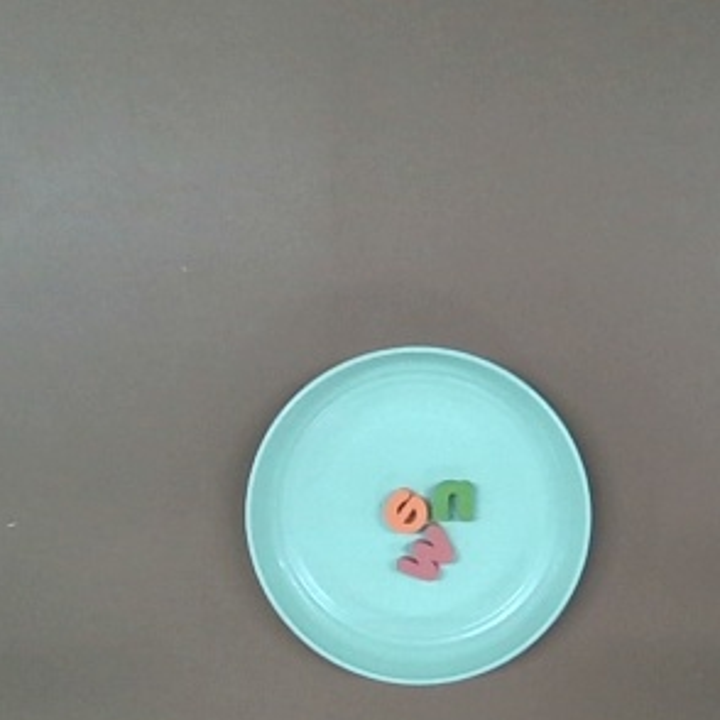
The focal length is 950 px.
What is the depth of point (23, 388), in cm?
56.5
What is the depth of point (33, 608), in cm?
58.8
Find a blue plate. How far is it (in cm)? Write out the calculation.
Location: (393, 420)
Opposite edges: (246, 516), (588, 516)
Span in pixels = 588 - 246 = 342 px
Actual span: about 19.8 cm
Depth = focal length * actual span / span in pixels = 950 * 19.8 / 342 = 55.0 cm
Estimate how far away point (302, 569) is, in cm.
57.0
